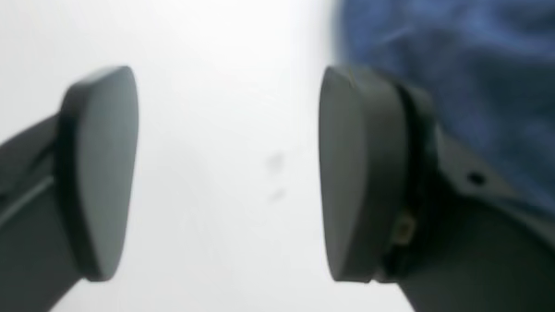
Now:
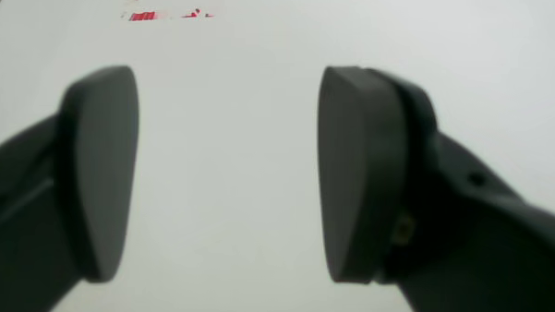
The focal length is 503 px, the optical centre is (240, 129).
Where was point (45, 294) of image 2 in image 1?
on the gripper
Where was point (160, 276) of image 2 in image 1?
out of view
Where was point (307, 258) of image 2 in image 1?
hidden
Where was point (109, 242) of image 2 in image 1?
on the gripper
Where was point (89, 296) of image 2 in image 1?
out of view
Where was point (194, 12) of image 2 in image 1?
out of view
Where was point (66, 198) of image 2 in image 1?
on the gripper
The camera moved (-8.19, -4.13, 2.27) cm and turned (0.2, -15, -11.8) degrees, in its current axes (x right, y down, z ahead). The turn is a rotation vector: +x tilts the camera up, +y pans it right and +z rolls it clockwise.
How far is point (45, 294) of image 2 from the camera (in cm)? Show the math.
Match in image 1: it moves with the camera, so can't triangulate
Estimated depth ≈ 8.7 cm
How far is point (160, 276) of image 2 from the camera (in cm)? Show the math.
Match in image 1: out of view, so can't triangulate
Estimated depth ≈ 27.2 cm
